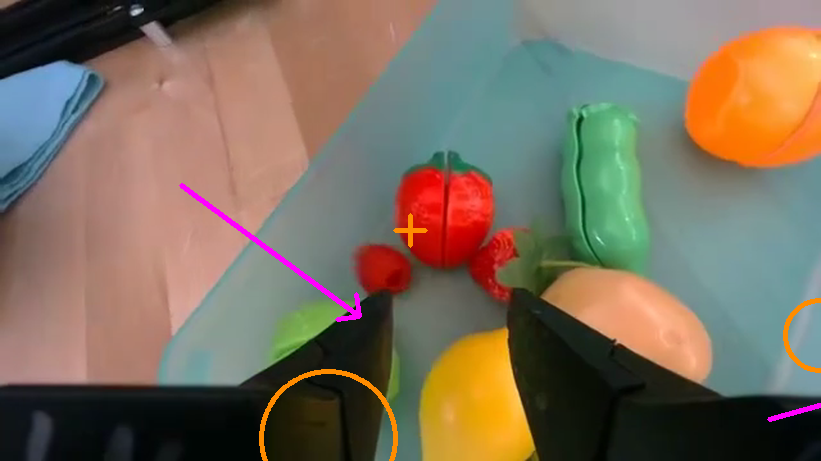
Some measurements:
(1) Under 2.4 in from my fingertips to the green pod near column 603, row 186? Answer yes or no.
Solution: No.
